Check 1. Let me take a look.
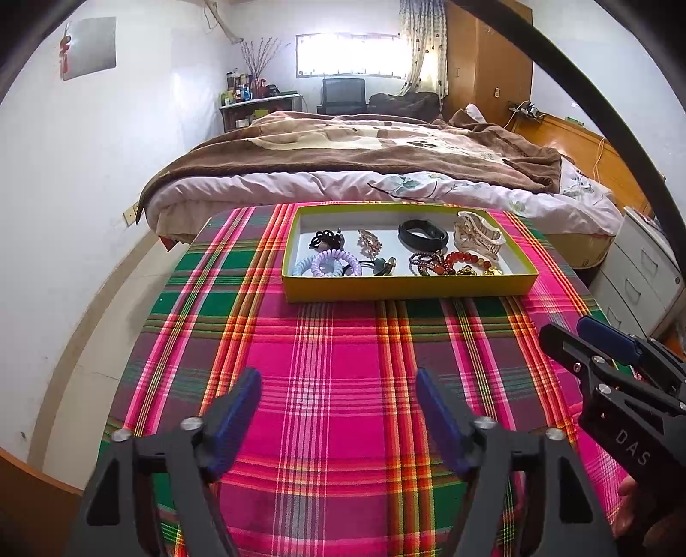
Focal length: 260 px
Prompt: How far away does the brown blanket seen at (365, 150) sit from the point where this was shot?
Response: 84.8 cm

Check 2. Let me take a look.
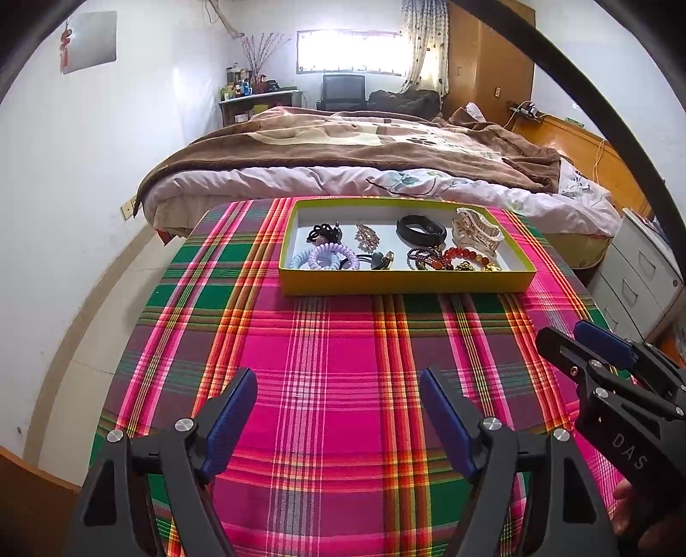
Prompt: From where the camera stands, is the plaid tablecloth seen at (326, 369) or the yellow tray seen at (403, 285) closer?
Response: The plaid tablecloth

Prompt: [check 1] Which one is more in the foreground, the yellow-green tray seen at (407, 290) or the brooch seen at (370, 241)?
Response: The yellow-green tray

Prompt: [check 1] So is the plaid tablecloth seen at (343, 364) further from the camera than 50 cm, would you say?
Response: No

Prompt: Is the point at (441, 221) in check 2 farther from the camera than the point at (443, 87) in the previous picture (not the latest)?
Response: No

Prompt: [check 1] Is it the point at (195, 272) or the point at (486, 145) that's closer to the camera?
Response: The point at (195, 272)

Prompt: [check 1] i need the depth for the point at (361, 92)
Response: 203.4 cm

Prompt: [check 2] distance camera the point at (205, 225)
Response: 35.9 cm

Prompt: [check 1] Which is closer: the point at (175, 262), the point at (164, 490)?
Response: The point at (164, 490)

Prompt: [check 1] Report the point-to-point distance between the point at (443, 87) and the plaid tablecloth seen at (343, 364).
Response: 293.4 cm

